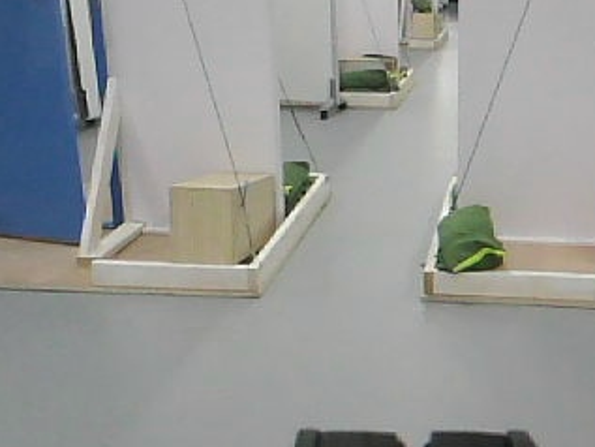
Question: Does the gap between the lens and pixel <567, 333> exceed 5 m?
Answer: no

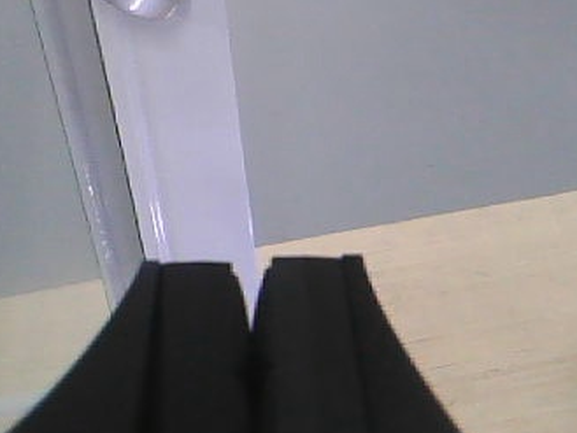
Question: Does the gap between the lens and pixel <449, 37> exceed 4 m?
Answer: no

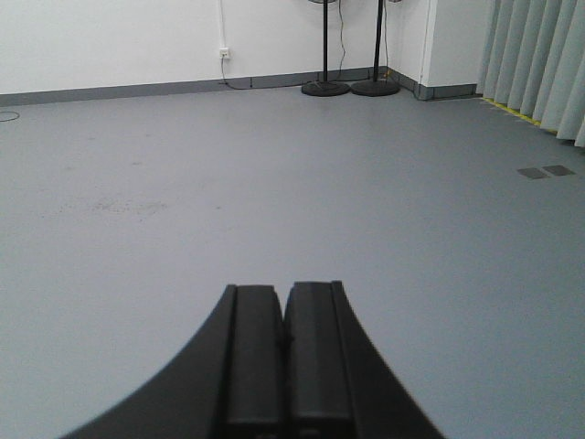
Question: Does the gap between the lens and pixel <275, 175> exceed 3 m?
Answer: no

